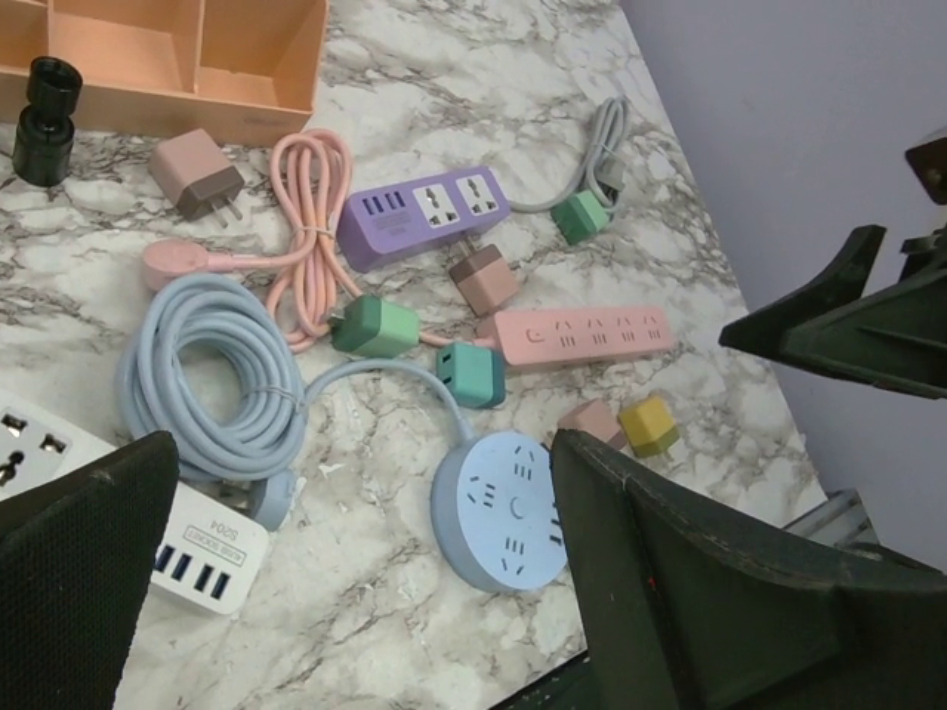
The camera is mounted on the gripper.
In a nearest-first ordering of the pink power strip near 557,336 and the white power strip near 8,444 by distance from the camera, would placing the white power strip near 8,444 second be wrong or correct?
Wrong.
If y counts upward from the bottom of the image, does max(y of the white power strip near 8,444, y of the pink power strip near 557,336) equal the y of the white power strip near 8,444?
No.
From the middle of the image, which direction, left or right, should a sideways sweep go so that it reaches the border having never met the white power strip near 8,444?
Right.
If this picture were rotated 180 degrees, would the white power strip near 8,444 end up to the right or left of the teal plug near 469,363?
Right.
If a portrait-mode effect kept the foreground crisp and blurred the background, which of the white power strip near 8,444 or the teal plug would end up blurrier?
The teal plug.
